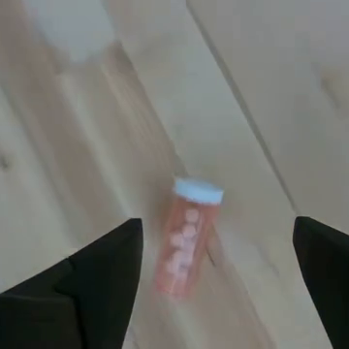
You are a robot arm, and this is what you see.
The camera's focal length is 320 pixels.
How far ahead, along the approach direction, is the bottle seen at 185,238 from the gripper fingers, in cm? Approx. 6.6 centimetres.
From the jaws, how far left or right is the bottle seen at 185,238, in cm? Left 1.2 centimetres.
